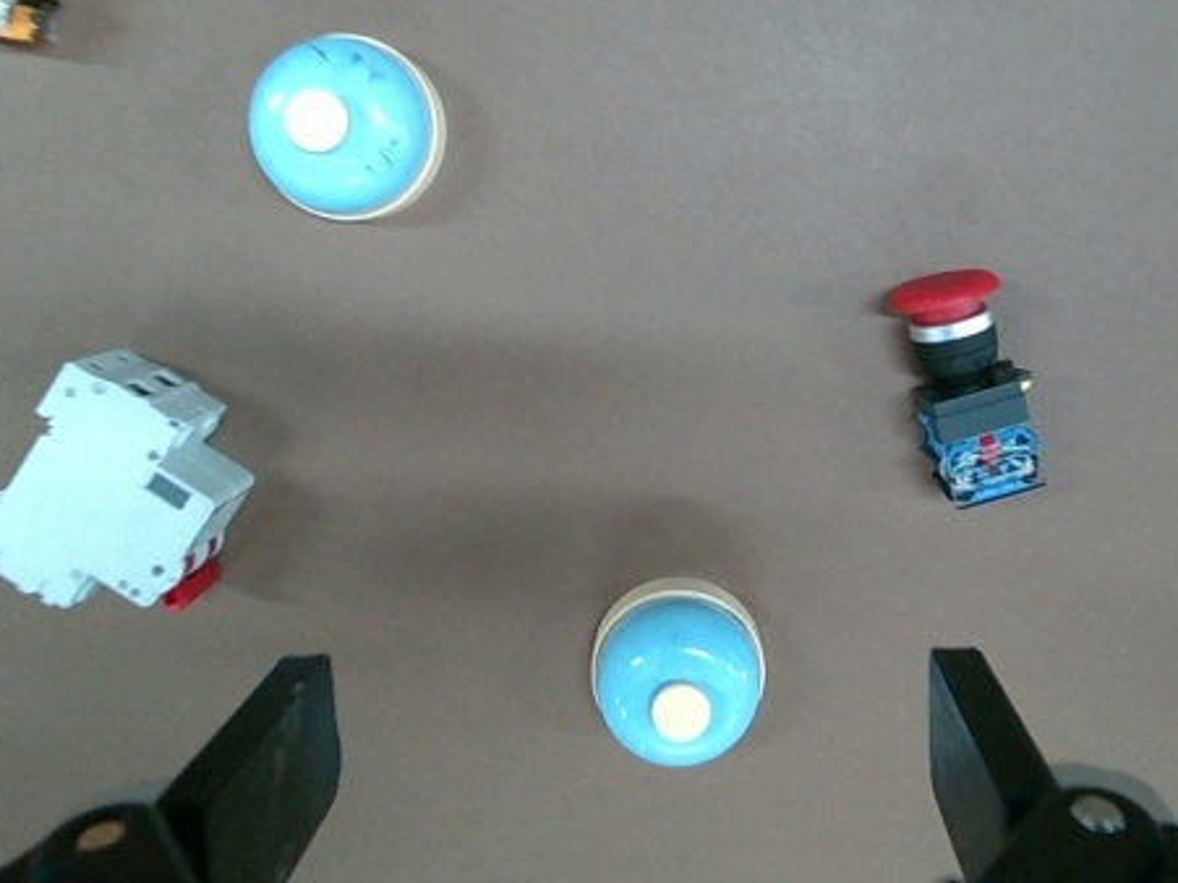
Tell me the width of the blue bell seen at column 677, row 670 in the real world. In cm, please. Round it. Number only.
6
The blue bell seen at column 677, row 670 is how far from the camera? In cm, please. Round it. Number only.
34
